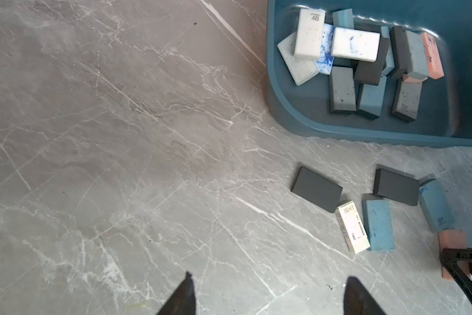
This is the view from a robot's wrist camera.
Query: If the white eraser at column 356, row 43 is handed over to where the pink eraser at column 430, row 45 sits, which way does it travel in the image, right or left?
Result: Right
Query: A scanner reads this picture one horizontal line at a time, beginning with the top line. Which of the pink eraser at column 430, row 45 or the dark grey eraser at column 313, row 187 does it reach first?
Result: The pink eraser
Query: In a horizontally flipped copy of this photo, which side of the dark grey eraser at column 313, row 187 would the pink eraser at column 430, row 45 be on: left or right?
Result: Left
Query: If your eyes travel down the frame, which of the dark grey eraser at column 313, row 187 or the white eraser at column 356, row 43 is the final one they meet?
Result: The dark grey eraser
